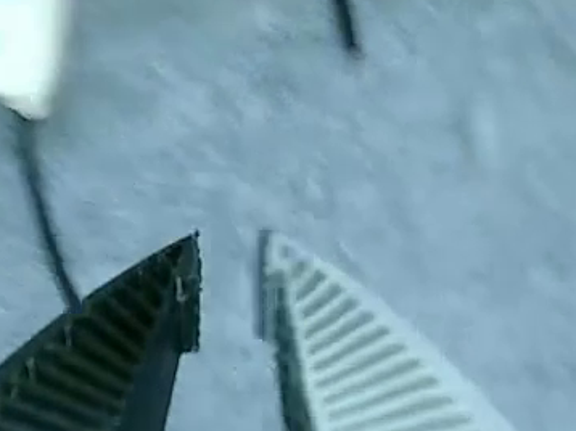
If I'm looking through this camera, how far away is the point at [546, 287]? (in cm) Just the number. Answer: 24.0
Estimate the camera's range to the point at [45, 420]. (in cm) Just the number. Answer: 8.6
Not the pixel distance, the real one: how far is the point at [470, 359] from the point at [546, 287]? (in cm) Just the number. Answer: 3.5
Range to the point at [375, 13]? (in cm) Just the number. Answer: 20.7
